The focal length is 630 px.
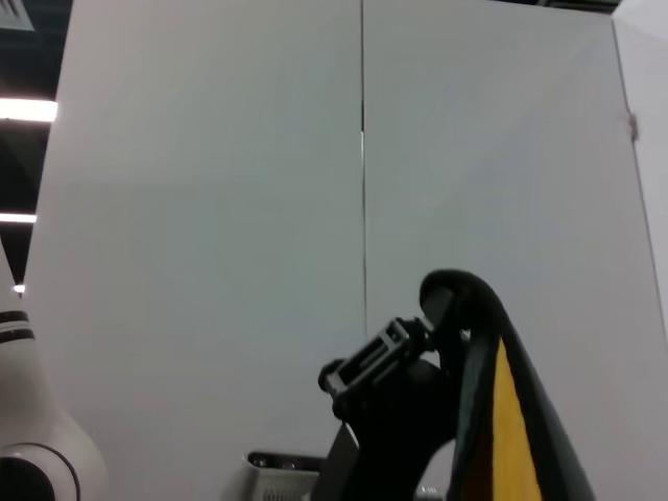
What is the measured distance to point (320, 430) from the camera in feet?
2.270

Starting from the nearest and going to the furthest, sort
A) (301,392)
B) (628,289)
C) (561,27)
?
(301,392) < (628,289) < (561,27)

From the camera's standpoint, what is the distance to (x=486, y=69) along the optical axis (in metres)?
0.898

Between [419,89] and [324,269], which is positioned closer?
[324,269]

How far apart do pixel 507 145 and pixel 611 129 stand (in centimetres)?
15.5

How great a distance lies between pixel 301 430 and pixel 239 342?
0.119 meters

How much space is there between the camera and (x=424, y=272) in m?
0.776

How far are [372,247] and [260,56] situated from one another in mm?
310

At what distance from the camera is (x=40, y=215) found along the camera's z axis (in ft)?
2.424

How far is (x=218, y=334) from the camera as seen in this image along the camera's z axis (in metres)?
0.715

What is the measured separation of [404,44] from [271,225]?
0.339 metres

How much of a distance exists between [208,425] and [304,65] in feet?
1.597

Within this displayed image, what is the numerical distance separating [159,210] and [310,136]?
0.706 feet

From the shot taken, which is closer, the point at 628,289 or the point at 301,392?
the point at 301,392

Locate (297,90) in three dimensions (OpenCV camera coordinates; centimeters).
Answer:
(-5.8, -21.7, 84.9)

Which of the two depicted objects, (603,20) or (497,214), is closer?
(497,214)

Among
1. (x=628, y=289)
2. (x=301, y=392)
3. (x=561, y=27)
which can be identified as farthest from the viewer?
(x=561, y=27)

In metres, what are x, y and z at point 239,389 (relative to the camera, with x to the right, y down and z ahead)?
(-0.111, 0.151, 0.696)

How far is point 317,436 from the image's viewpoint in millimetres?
689

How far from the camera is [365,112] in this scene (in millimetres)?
850

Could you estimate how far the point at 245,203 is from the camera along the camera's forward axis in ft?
2.553

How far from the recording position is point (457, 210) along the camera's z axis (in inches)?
31.98

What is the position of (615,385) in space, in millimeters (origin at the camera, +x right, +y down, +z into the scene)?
(325, 158, 755)
